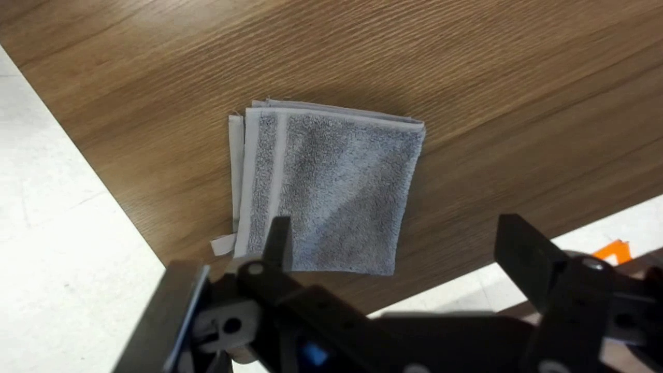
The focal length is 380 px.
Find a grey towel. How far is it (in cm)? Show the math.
Pixel: (331, 192)
Edge pixels: (242, 180), (406, 200)
Size in the image = sqrt((406 - 242)^2 + (200 - 180)^2) = 165 px
Real size: about 16.9 cm
Distance = focal length * real size / size in the image = 380 * 16.9 / 165 = 38.9 cm
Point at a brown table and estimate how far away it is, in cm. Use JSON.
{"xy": [492, 77], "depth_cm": 36.3}
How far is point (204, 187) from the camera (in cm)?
39.2
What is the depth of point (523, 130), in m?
0.383
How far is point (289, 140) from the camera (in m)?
0.362
